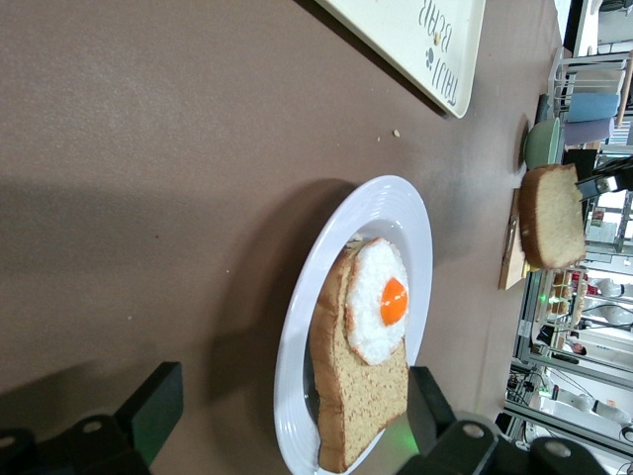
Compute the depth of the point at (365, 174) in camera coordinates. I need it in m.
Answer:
0.304 m.
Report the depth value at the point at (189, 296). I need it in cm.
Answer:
18.4 cm.
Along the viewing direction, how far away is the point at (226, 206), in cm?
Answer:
19.4 cm, roughly.
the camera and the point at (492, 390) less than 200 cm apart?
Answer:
yes
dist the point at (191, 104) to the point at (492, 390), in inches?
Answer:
Straight line: 46.3 in.
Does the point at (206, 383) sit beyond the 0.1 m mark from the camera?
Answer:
yes
